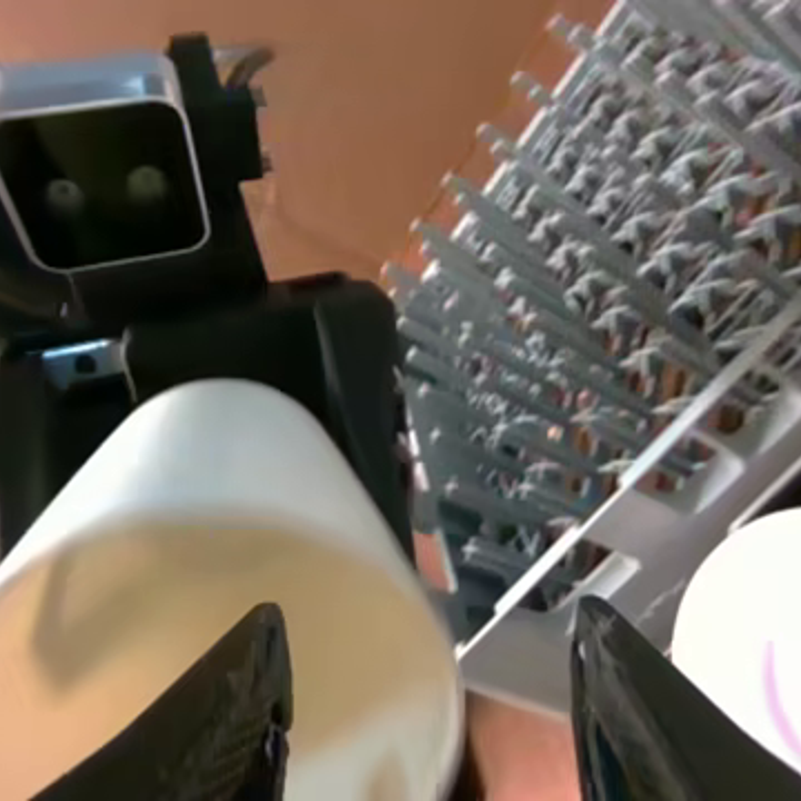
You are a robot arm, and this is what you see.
pointing line of jaws within 2 centimetres of the white cup at (212, 519) -> nope
How far does the white cup at (212, 519) lie from the point of view of this shot, in cm? -> 10.5 centimetres
